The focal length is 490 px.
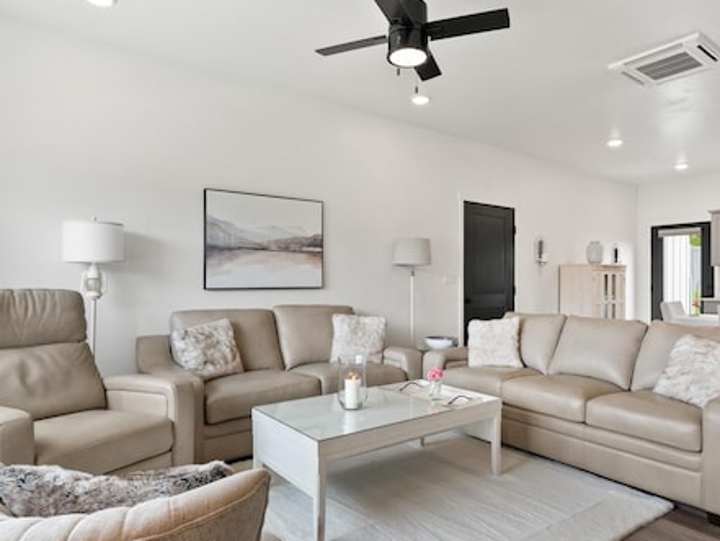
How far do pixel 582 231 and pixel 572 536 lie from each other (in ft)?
18.6

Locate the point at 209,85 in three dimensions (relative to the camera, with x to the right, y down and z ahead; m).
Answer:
(-1.14, -1.41, 4.03)

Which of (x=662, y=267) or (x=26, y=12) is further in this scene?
(x=662, y=267)

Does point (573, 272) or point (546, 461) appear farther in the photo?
point (573, 272)

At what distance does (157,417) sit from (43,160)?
190 centimetres

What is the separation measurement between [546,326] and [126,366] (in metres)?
3.11

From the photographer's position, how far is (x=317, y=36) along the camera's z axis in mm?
3357

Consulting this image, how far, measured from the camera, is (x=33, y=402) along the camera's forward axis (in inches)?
104

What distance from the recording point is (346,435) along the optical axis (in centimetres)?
223

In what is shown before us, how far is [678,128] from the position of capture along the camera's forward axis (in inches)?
193

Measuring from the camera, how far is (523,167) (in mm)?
6191

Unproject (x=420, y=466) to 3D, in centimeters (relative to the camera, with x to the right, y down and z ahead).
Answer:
(38, 120, 293)

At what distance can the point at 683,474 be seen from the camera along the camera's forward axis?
2266 mm

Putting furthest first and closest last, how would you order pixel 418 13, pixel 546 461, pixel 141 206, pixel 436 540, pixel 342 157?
pixel 342 157 > pixel 141 206 > pixel 546 461 > pixel 418 13 > pixel 436 540

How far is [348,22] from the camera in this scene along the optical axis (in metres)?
3.14

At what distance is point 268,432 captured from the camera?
2551 mm

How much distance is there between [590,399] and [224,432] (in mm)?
2204

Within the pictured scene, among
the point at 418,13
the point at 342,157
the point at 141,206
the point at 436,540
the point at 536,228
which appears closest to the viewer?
the point at 436,540

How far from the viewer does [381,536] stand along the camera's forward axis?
2.15 metres

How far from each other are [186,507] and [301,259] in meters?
3.62

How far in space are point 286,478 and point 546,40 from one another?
310cm

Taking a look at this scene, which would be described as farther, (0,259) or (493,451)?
(0,259)

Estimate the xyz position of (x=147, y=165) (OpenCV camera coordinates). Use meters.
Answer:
(-1.51, -0.74, 3.76)
